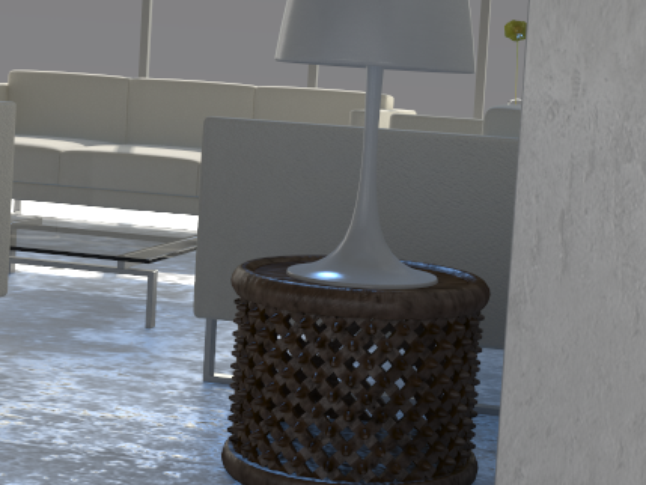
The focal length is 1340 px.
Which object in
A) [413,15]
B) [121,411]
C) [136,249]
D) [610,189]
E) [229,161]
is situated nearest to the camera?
[610,189]

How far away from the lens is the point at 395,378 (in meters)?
2.16

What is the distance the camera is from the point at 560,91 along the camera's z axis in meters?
1.60

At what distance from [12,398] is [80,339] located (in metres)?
0.63

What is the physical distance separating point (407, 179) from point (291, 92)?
2.82 metres

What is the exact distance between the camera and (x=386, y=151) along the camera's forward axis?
9.15ft

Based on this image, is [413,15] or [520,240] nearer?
[520,240]

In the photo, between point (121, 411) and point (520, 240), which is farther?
point (121, 411)

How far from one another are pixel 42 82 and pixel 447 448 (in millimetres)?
3995

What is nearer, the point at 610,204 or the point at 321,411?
the point at 610,204

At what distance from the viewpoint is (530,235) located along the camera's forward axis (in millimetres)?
1623

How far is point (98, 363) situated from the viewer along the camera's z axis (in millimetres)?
3136

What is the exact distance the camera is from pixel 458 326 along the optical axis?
2214 mm

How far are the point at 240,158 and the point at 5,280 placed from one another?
618 mm

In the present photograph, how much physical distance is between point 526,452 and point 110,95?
172 inches

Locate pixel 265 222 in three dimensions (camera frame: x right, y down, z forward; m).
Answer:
(-0.12, -0.04, 2.88)

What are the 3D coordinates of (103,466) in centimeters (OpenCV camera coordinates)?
(-38, 38, 234)

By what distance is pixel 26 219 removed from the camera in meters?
4.30

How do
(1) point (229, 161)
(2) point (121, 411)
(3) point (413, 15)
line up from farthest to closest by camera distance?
(1) point (229, 161)
(2) point (121, 411)
(3) point (413, 15)

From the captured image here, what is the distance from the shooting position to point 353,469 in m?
2.18

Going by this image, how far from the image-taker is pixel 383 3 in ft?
7.00

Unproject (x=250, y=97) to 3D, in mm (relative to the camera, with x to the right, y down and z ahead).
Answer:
(-302, -610, 5596)

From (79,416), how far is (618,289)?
137cm
